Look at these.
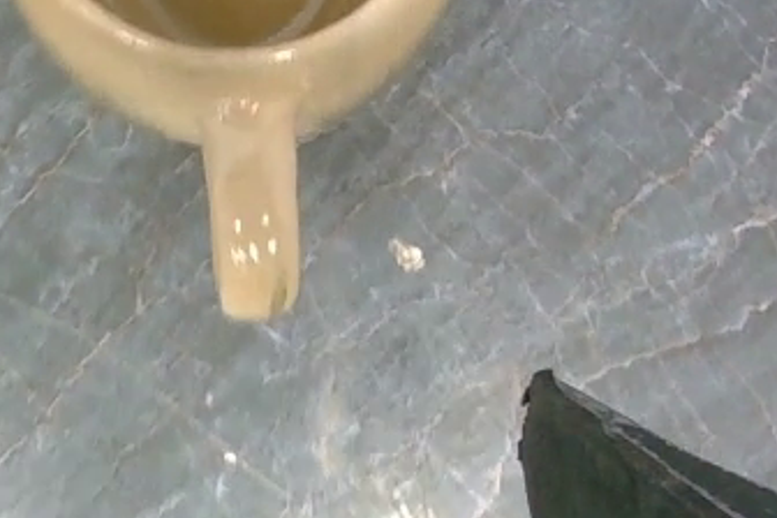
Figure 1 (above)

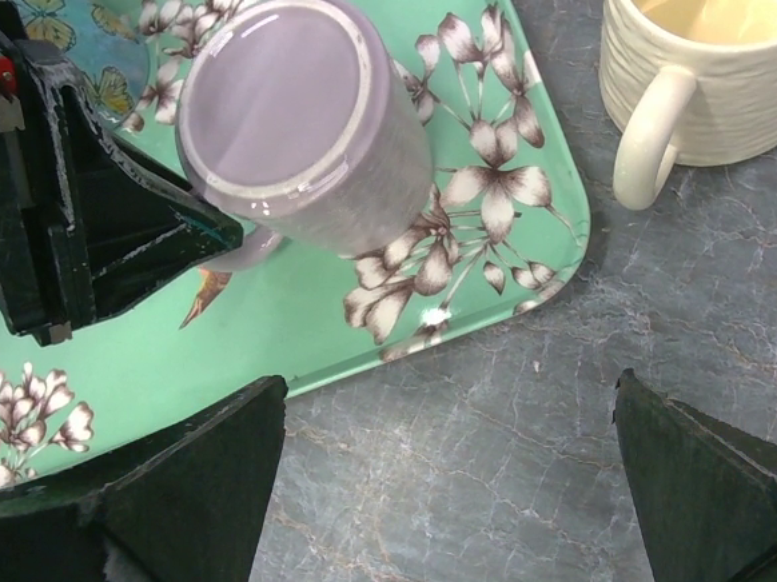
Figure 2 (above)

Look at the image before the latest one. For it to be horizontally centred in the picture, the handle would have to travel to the right.
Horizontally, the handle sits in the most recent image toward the right.
